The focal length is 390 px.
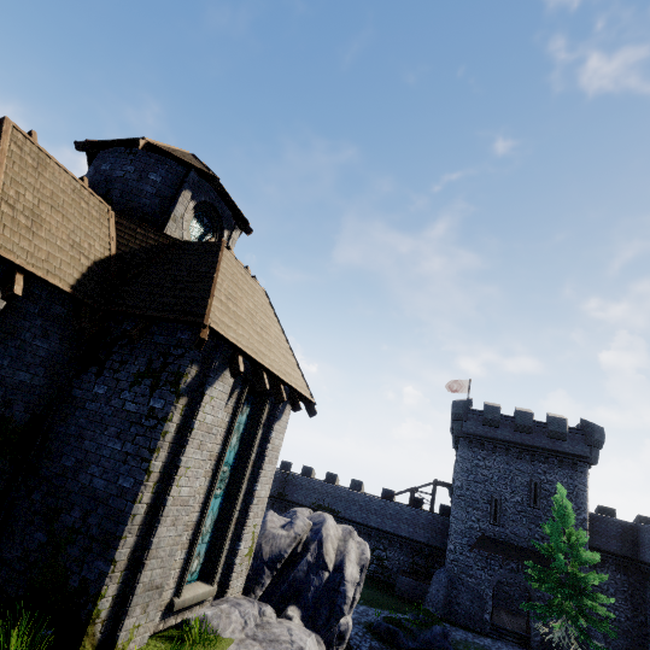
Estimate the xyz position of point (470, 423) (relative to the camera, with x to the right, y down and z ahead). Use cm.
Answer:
(1315, 892, 3553)

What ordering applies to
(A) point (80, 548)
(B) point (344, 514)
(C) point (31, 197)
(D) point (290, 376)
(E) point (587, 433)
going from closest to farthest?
(A) point (80, 548), (C) point (31, 197), (D) point (290, 376), (E) point (587, 433), (B) point (344, 514)

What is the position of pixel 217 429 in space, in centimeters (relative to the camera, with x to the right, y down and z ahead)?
(-257, 249, 921)

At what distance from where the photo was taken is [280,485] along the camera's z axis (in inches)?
1623

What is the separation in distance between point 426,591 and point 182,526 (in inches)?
1292

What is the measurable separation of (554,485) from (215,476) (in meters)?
33.0

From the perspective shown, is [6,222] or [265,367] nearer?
[6,222]

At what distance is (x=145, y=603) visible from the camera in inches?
287

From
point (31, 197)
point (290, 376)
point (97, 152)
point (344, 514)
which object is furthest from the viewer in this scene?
point (344, 514)

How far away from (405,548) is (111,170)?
3835 cm

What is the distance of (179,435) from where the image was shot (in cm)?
790

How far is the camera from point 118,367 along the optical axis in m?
8.37

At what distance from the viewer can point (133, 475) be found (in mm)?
7241

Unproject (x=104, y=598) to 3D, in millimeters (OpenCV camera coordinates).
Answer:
(-3777, 4667, 6623)

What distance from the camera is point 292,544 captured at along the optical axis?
12603mm

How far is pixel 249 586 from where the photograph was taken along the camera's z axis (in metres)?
11.3

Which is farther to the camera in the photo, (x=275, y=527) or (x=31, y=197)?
(x=275, y=527)

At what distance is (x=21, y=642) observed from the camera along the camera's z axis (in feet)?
19.5

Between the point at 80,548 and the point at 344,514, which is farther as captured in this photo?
the point at 344,514

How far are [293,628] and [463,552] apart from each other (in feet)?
91.1

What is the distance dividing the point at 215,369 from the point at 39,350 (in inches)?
143

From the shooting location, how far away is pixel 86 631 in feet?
20.9

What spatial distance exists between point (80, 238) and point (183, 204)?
13.2 ft
